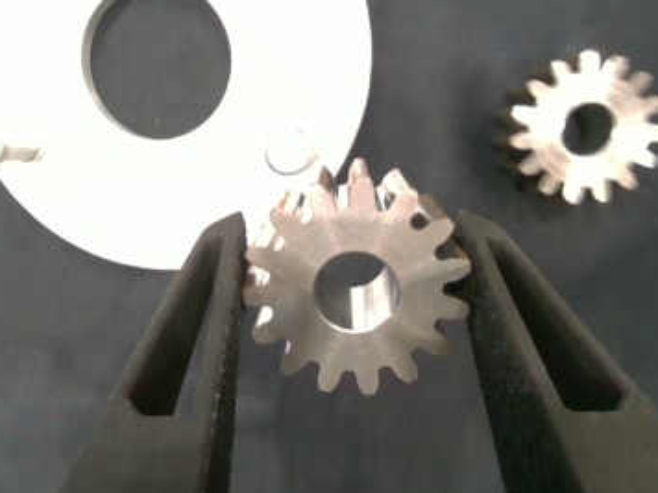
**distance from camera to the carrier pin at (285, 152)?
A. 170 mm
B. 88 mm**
A

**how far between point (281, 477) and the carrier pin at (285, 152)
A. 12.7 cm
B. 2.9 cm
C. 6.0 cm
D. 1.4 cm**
A

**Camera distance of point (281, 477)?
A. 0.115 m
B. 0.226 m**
B

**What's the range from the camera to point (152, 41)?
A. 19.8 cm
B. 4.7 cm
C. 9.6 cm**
A

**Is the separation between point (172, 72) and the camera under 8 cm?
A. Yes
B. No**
B

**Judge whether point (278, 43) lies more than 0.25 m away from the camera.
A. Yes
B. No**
B

